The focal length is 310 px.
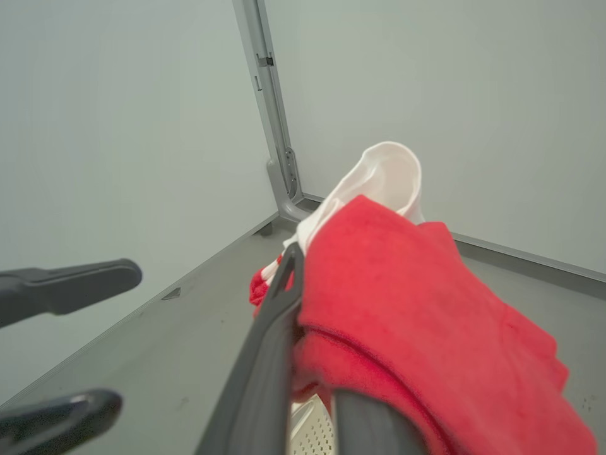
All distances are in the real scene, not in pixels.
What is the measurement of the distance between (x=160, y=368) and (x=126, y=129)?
1.692 feet

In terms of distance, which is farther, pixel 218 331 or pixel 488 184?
pixel 218 331

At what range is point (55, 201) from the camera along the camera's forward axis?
54.9 cm

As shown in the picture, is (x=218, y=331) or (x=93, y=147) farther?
(x=218, y=331)

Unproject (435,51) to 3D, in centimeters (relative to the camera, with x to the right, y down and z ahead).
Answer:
(25.3, -33.6, 58.6)

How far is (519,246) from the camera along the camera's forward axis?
67.5 centimetres

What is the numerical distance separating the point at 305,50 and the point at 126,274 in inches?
31.48

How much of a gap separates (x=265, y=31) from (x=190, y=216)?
0.523 metres

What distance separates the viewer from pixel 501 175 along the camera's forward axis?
24.64 inches

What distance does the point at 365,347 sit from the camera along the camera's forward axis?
2.41 inches

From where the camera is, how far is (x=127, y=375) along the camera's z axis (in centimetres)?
69.0

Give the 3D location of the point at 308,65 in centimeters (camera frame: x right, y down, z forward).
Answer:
(1.4, -41.3, 78.5)

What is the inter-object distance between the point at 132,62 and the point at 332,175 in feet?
1.848

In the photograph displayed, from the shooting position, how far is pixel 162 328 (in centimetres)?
78.4

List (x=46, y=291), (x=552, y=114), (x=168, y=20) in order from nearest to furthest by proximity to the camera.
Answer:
(x=46, y=291), (x=552, y=114), (x=168, y=20)

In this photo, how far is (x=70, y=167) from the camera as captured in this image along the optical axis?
1.805 ft

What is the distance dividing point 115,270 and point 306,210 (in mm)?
952

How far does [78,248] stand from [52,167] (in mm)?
162

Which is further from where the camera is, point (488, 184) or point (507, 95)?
point (488, 184)

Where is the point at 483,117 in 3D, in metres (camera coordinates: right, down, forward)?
(0.348, -0.211, 0.594)

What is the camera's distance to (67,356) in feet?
2.117

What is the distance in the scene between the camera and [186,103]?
67.1cm

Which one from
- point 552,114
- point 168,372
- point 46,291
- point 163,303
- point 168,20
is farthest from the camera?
point 163,303
